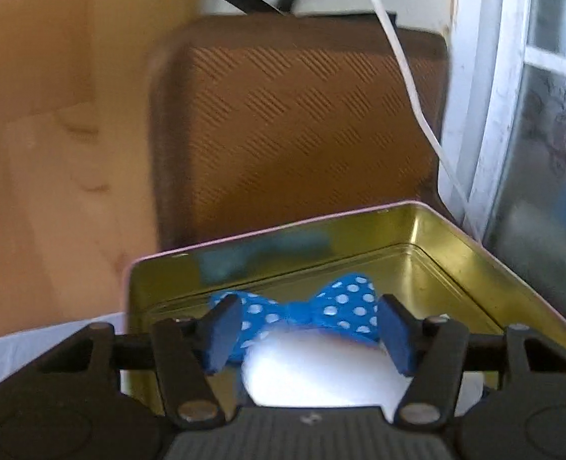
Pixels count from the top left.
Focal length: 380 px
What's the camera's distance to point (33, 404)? About 5.8cm
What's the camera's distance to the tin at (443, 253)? About 37.4cm
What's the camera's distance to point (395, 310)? About 11.4cm
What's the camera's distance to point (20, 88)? About 20.6cm
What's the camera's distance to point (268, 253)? About 32.5cm
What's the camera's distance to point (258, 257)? About 32.4cm
